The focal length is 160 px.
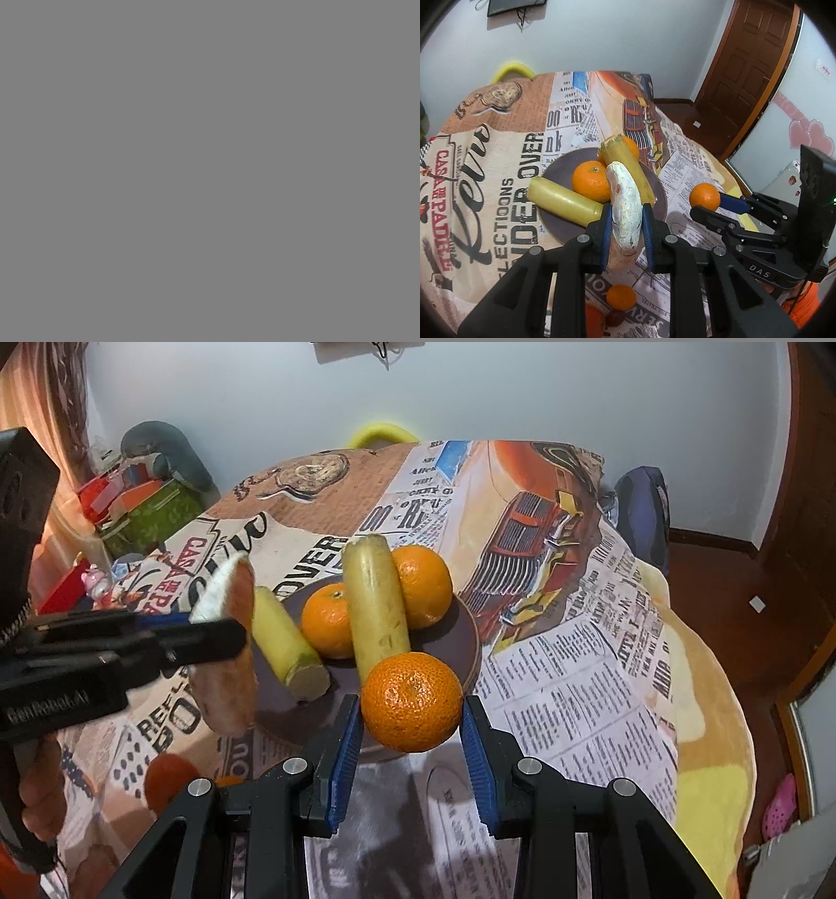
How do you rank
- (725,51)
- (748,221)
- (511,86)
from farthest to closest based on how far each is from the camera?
(725,51) > (511,86) > (748,221)

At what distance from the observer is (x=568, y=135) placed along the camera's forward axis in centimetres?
31.2

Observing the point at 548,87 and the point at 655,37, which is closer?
the point at 548,87

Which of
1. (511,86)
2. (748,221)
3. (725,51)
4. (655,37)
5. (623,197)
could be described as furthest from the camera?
(725,51)

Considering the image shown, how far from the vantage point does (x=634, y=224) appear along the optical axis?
0.101m

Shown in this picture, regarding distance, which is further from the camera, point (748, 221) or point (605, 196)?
point (748, 221)

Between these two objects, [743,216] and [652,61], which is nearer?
[743,216]

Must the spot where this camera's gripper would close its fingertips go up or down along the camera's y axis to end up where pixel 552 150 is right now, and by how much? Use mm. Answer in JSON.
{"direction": "up", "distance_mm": 69}

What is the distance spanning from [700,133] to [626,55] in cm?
110.2

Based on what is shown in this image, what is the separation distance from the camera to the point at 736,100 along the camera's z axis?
1.445 meters

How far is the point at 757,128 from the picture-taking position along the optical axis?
893mm

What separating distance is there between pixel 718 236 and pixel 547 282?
0.275m

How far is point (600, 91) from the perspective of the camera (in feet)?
1.339

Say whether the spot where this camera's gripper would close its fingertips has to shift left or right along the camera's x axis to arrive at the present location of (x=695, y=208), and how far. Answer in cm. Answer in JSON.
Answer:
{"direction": "right", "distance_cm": 6.8}

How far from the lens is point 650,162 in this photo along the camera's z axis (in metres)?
0.313

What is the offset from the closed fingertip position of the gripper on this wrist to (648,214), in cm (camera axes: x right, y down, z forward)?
(1.3, -0.4, -2.9)

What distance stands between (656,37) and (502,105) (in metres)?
1.419

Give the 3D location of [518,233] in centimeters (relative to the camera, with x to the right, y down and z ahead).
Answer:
(-14.7, 8.9, 16.5)

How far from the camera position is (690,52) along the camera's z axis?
4.478 ft

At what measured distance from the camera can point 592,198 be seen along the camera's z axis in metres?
0.203

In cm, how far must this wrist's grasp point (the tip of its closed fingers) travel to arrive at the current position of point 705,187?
8.8

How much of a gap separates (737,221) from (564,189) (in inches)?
7.62

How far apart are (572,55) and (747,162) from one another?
160.8 centimetres

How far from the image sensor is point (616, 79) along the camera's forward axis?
45.7 cm

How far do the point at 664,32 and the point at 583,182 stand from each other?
1591 mm

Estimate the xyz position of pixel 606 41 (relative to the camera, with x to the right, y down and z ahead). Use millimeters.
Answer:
(-172, -981, 956)

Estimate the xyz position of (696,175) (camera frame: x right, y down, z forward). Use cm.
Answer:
(14.0, 1.6, 31.2)
